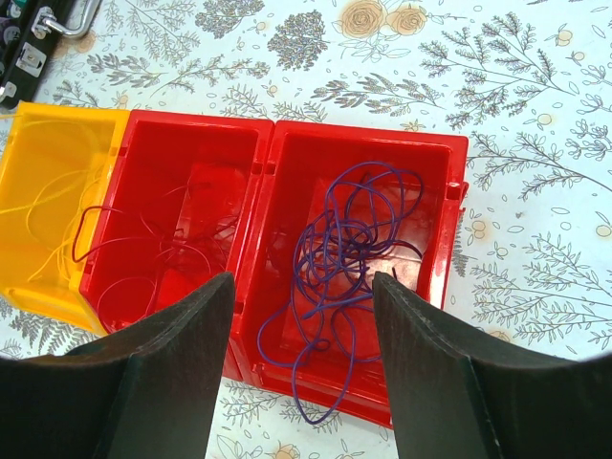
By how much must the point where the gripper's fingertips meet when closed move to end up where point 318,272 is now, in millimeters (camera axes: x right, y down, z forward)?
(11, 11, 143)

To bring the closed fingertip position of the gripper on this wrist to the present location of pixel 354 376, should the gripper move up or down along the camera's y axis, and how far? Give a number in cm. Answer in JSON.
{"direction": "down", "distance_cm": 7.5}

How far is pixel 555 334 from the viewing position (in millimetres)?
248

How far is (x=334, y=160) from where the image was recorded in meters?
0.262

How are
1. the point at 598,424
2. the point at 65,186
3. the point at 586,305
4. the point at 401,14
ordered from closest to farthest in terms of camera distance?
the point at 598,424 → the point at 586,305 → the point at 401,14 → the point at 65,186

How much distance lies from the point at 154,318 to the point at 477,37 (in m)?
0.326

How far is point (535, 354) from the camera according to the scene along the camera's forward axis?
0.073m

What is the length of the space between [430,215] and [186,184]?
212mm

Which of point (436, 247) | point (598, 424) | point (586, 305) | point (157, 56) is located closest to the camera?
point (598, 424)

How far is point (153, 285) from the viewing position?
0.319 m

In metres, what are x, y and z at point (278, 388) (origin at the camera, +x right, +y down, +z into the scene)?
(-0.019, 0.106, 0.255)

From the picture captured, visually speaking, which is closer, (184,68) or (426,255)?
(426,255)

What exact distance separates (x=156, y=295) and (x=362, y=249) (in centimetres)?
18.1

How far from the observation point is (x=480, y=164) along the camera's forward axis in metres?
0.282

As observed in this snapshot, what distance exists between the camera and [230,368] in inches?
10.05

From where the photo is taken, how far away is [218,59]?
36.8 centimetres

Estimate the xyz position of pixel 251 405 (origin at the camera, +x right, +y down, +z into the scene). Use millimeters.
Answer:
(-44, 136, 295)

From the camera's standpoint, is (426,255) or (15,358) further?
(15,358)

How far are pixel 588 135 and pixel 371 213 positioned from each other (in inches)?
6.42

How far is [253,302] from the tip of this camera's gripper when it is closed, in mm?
94

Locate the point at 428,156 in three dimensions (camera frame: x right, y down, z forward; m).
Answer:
(0.073, -0.046, 0.223)

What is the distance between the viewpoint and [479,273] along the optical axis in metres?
0.268

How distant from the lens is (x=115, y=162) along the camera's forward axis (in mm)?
278

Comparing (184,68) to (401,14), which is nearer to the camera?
(401,14)

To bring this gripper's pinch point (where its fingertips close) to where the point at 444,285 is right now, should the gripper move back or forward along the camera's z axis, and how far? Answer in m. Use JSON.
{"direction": "forward", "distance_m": 0.052}

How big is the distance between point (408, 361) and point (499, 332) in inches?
7.67

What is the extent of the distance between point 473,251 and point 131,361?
25.7 cm
